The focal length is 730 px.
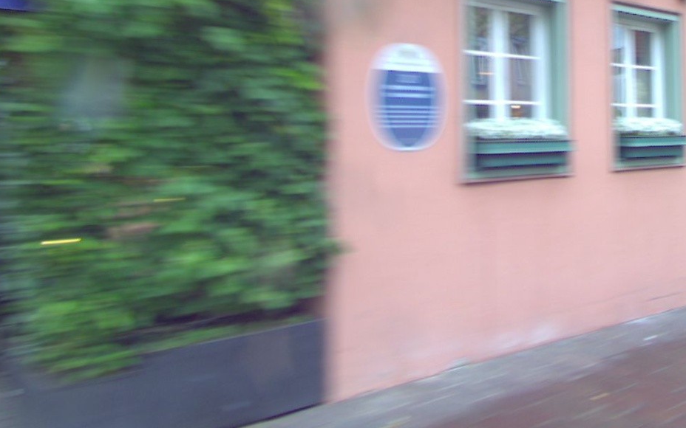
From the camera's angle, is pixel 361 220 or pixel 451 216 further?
pixel 451 216

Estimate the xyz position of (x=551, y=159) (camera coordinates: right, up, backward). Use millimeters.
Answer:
(1481, 369, -5074)

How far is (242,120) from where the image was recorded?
4004 millimetres

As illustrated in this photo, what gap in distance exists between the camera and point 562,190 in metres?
5.29

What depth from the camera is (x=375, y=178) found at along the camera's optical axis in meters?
4.34

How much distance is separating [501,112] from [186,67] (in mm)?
2317

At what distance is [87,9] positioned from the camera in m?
3.48

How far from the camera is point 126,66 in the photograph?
3.72m

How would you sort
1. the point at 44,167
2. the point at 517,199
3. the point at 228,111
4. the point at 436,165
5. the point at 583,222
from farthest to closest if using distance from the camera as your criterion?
the point at 583,222, the point at 517,199, the point at 436,165, the point at 228,111, the point at 44,167

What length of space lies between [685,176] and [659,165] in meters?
0.43

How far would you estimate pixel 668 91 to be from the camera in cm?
621

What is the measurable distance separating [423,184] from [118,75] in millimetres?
1858

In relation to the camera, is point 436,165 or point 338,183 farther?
point 436,165

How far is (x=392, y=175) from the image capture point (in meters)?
4.42

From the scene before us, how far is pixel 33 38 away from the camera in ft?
11.5

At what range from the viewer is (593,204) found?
18.1 feet

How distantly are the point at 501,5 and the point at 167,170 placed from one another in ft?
8.82

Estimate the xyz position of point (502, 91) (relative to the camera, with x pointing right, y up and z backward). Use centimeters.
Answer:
(114, 84, -514)

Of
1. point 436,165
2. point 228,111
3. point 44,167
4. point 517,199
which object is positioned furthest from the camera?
point 517,199

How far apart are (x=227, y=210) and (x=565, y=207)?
2622 millimetres

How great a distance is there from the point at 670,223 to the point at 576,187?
1327mm

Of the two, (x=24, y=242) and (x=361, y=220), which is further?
(x=361, y=220)

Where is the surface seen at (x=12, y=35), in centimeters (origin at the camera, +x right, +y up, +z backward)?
(-146, 77, -344)
